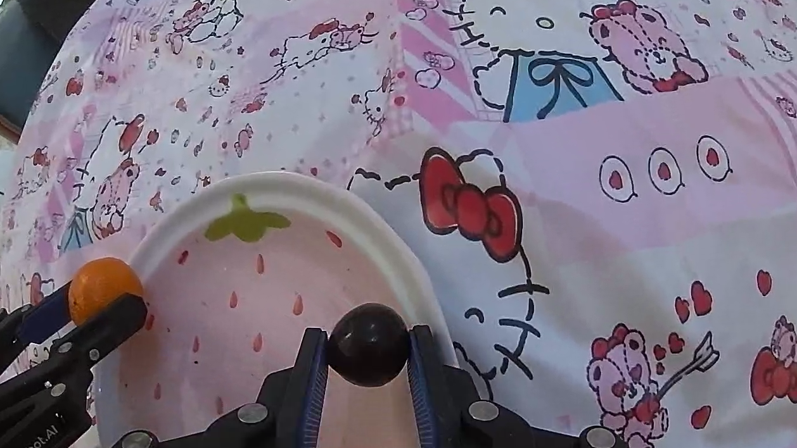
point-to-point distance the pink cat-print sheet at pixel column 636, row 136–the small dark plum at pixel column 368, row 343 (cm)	12
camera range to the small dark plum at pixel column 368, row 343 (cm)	11
